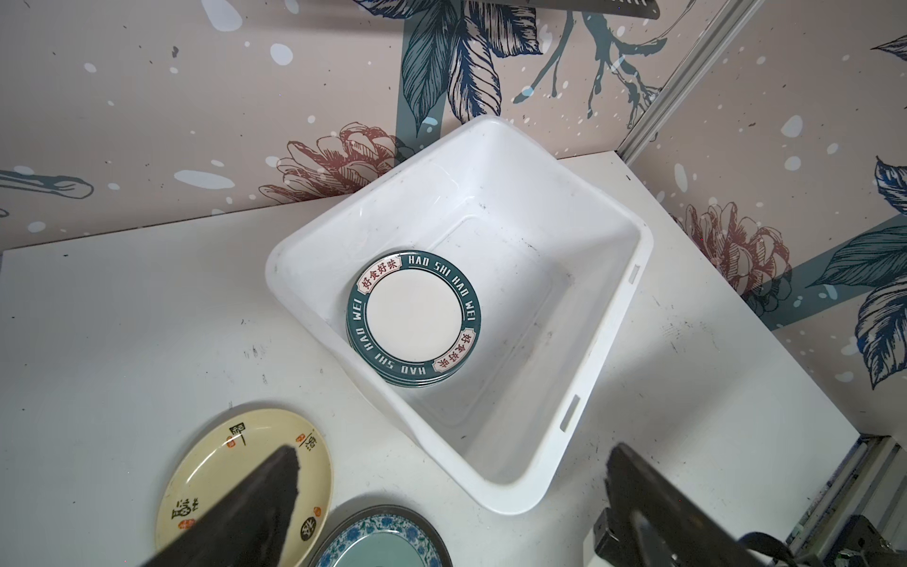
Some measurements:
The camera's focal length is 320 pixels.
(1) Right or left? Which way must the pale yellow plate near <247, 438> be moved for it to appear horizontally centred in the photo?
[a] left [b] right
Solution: b
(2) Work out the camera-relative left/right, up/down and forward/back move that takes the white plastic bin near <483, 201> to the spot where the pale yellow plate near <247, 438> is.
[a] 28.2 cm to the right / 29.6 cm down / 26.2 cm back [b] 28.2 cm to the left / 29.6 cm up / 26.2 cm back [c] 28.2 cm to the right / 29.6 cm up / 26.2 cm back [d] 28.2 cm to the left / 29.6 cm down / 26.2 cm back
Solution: d
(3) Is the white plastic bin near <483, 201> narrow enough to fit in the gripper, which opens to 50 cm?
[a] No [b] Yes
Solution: b
